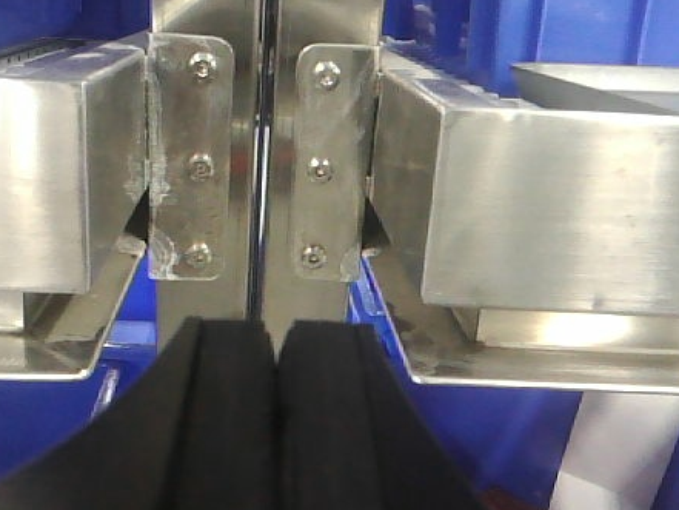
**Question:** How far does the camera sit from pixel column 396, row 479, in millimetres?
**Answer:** It's roughly 81 mm from the lens.

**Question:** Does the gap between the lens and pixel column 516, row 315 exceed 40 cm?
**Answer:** no

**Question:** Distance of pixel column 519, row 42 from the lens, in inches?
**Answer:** It's roughly 20 in from the lens.

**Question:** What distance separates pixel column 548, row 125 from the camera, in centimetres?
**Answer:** Approximately 24 cm.

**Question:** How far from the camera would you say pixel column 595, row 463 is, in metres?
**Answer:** Maybe 0.95 m.

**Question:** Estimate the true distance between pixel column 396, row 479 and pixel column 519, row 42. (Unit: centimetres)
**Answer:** Straight line: 46 cm.

